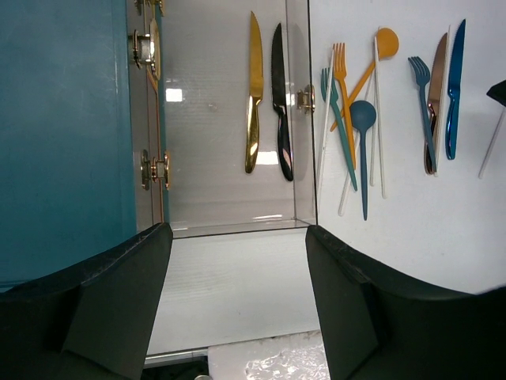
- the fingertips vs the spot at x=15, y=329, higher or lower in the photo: higher
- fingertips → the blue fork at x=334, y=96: 35.5 cm
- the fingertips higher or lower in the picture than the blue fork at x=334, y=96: lower
